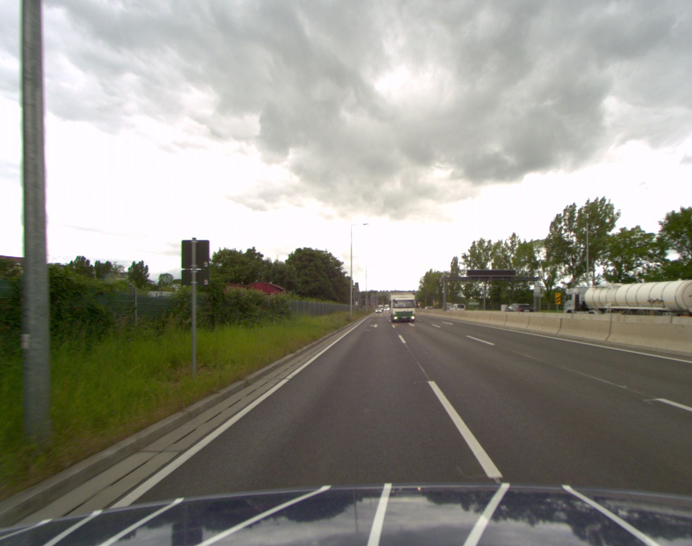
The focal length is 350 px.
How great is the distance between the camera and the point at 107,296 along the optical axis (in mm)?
10362

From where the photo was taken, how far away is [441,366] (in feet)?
28.5

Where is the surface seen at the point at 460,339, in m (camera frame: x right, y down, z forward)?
(5.42, 3.08, 15.47)

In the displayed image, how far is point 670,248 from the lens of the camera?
3142 cm

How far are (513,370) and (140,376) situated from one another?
812 cm

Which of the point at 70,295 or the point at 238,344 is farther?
the point at 238,344

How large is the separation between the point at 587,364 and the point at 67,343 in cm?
1208

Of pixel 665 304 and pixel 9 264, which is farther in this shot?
pixel 665 304

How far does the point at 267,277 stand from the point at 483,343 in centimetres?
4190

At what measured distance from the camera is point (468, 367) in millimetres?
8377

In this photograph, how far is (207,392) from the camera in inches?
242

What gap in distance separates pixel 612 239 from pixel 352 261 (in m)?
36.5

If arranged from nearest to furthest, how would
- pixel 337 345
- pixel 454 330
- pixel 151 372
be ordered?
pixel 151 372, pixel 337 345, pixel 454 330

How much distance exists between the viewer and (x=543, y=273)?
61.6 m

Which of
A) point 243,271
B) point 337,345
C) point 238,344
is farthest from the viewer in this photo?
point 243,271

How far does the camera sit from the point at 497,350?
11270mm

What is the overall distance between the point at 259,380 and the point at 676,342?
437 inches

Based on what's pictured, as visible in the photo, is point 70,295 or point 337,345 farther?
point 337,345

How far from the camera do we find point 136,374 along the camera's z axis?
7178mm

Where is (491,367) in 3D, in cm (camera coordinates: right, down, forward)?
(375, 241, 828)

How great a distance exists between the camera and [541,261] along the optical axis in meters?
65.8

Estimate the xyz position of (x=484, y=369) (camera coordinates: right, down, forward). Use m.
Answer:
(3.47, 2.40, 8.11)

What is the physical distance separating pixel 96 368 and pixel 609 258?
57.4m
